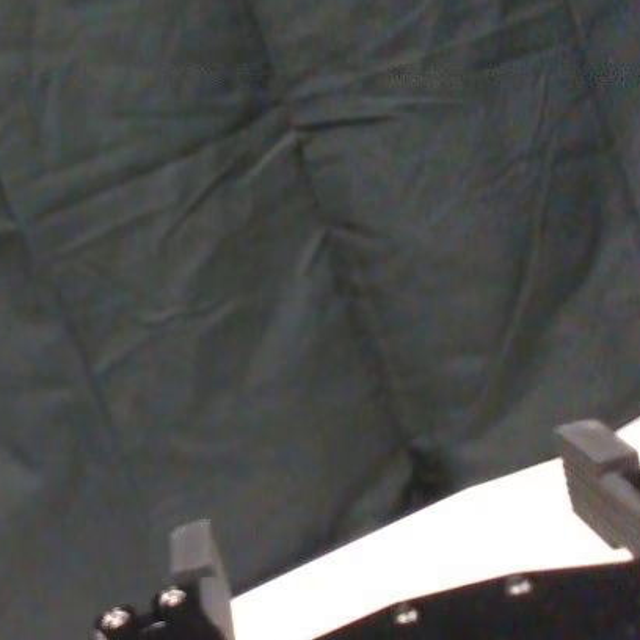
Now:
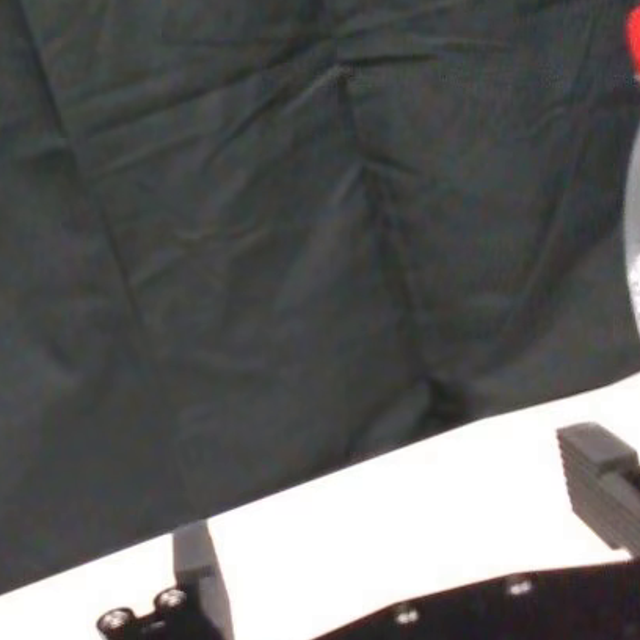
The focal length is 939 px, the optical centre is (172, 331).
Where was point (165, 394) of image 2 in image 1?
[136, 488]
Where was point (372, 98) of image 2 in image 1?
[331, 162]
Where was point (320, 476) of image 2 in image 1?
[306, 561]
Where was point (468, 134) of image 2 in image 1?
[431, 194]
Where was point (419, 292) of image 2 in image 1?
[393, 359]
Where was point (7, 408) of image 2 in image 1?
out of view
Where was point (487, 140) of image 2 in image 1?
[451, 199]
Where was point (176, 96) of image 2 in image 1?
[129, 171]
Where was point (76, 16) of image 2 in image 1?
[18, 93]
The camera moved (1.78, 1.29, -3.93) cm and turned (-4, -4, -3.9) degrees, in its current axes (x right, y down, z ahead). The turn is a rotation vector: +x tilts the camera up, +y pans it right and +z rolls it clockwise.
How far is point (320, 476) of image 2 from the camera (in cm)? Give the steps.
In image 1: (306, 561)
Lens distortion: small
With the camera's turn undone = (306, 561) rotated by (4, 4, 3.9) degrees = (357, 506)
Parallax in x = 357 - 320 = 37 px
Pixels from centre = 357 - 172 = 185 px
Depth = (focal length × move right - pixels from centre × move ahead) / parallax = (939 × 1.78 - 185 × (-3.93)) / 37 = (1671.42 - (-727.05)) / 37 = 2398.47 / 37 = 64.8 cm
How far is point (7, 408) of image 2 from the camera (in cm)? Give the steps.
In image 1: out of view, so can't triangulate
Depth ≈ 58.4 cm
